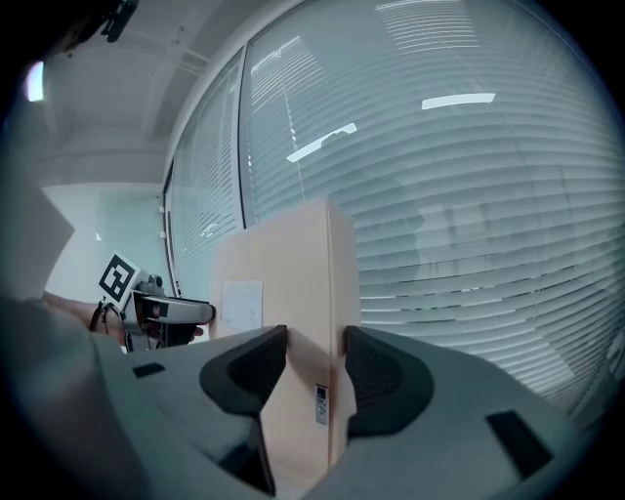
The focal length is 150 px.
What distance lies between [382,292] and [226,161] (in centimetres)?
58.2

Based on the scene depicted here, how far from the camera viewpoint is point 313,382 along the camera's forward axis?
0.094m

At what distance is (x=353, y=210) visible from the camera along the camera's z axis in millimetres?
219

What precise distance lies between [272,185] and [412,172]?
26.8cm

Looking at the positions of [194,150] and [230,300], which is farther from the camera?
[194,150]

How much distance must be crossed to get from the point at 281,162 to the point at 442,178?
294 mm

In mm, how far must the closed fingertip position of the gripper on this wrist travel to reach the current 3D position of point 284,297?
23

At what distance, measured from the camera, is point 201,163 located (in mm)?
550

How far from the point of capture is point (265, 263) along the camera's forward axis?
0.128m

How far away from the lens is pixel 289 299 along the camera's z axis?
11.1 cm

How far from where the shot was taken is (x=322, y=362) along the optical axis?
93mm

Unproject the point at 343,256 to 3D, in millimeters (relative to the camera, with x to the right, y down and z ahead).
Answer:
(24, 5, 115)

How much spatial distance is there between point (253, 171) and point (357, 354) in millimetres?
415

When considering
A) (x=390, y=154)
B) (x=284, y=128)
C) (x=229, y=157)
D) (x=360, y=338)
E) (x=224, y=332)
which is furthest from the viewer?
(x=229, y=157)

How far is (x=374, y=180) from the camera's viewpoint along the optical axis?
0.197 metres

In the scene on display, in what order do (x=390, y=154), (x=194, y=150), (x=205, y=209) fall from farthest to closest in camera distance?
(x=194, y=150), (x=205, y=209), (x=390, y=154)

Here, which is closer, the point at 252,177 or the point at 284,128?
the point at 284,128

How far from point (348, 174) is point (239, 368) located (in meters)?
0.258

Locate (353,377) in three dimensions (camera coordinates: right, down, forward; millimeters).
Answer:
(29, 94, 87)

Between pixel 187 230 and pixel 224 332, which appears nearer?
pixel 224 332

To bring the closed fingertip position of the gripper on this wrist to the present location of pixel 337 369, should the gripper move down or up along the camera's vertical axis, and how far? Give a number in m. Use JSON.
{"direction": "down", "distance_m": 0.035}

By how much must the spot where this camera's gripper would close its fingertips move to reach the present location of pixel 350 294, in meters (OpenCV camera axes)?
(0.036, -0.018, 0.007)

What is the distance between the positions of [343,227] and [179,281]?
1381 mm

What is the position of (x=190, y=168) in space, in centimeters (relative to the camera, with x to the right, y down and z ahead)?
(-72.7, -48.6, 65.7)

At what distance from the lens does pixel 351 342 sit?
3.64 inches

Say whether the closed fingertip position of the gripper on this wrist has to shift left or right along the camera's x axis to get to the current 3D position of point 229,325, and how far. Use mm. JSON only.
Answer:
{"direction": "left", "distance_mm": 85}

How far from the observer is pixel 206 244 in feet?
1.730
